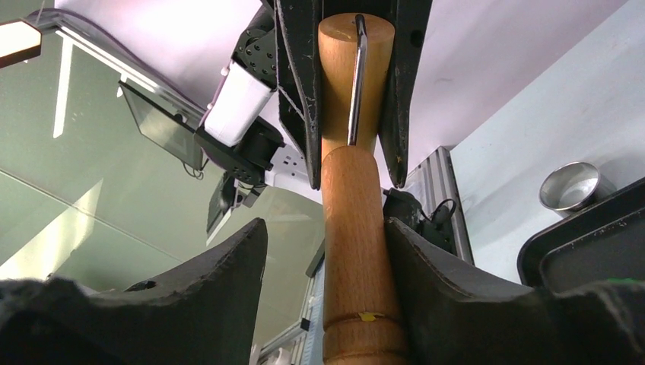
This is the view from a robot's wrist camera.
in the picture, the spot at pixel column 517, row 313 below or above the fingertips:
below
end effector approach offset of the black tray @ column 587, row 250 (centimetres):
9
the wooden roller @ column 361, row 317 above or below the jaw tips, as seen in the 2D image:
below
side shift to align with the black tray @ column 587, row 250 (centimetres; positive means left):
-30
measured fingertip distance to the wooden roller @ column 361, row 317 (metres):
0.06
